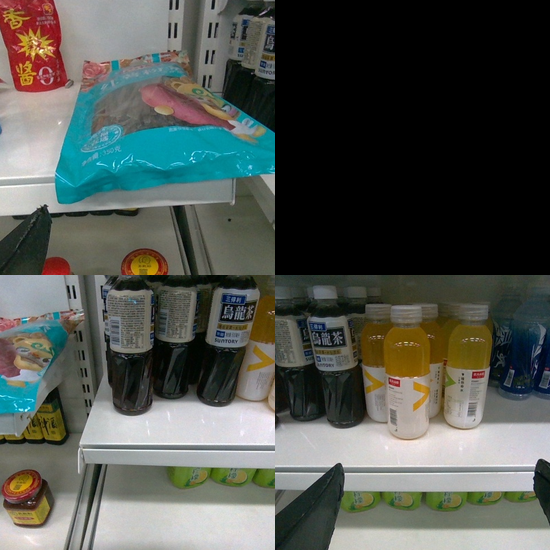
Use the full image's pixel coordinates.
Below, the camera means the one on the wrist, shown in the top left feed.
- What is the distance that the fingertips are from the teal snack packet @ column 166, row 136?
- about 15.0 centimeters
